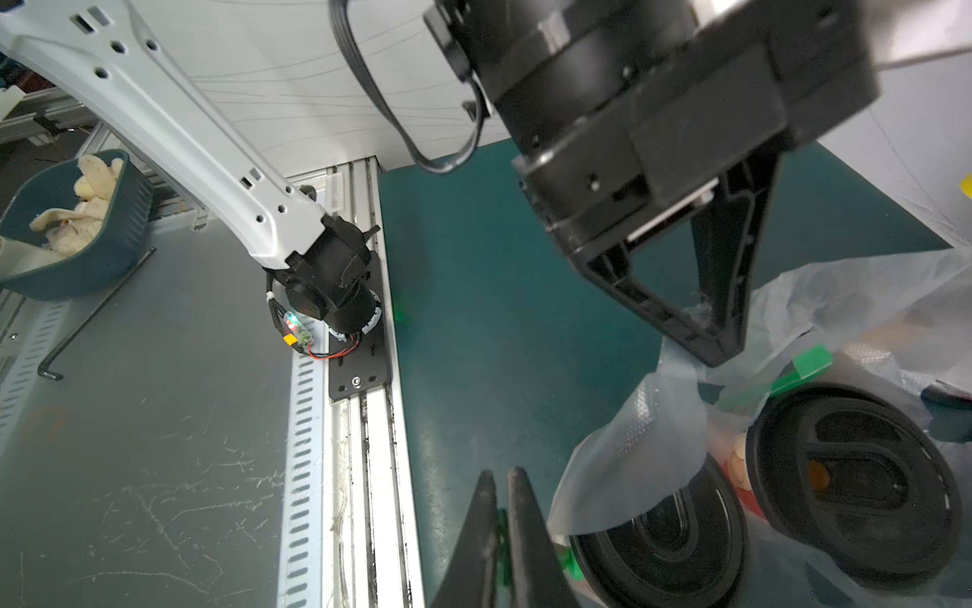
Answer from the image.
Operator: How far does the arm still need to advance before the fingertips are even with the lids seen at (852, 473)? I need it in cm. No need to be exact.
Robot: 6
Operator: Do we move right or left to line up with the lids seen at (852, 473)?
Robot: right
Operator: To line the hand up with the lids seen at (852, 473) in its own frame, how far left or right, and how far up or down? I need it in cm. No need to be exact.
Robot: 18 right, 7 down
